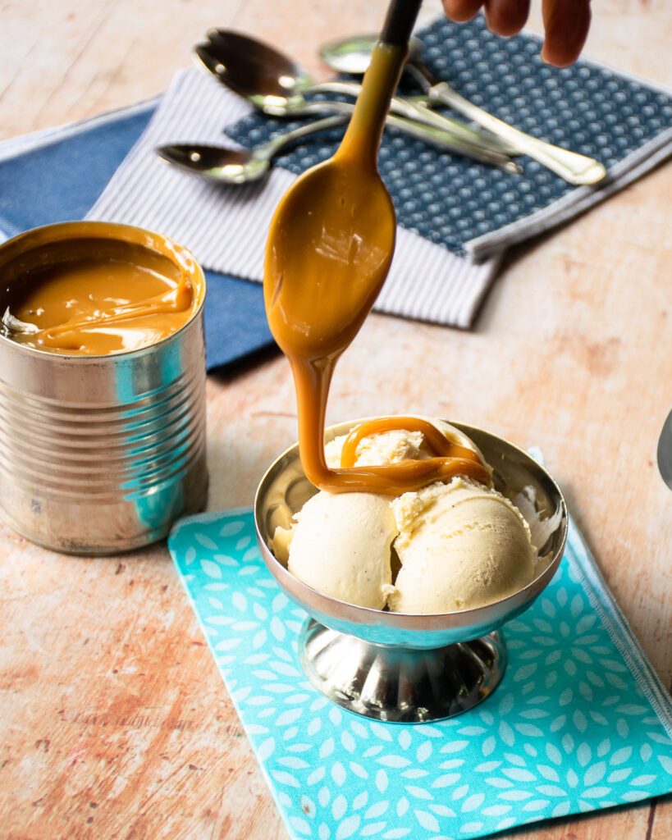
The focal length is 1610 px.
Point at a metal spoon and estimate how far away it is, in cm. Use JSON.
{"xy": [342, 108], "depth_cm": 78.9}
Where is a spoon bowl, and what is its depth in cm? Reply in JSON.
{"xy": [324, 251], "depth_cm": 49.2}
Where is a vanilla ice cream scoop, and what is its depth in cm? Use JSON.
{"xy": [395, 445], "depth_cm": 52.1}
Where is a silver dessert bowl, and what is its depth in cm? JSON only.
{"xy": [409, 641], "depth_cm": 49.3}
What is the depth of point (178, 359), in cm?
54.2
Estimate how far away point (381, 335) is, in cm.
69.0
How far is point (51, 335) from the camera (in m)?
0.544
